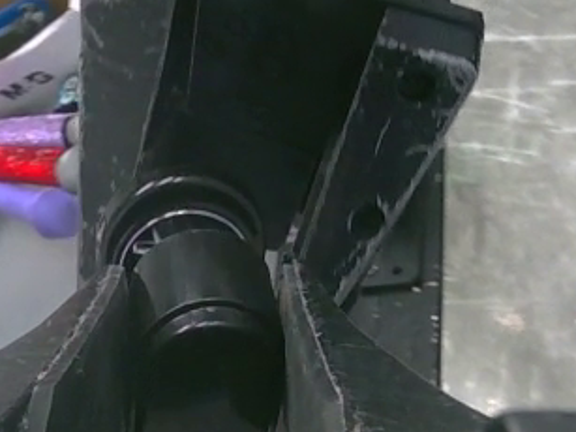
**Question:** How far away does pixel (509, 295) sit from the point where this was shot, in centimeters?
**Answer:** 48.0

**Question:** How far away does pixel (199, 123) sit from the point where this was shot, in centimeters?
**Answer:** 16.4

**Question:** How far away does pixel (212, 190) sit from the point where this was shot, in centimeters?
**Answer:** 16.3

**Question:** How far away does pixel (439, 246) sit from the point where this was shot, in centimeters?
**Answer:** 52.1

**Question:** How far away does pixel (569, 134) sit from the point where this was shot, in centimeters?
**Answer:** 52.5

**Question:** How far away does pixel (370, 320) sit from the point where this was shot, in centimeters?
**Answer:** 51.4

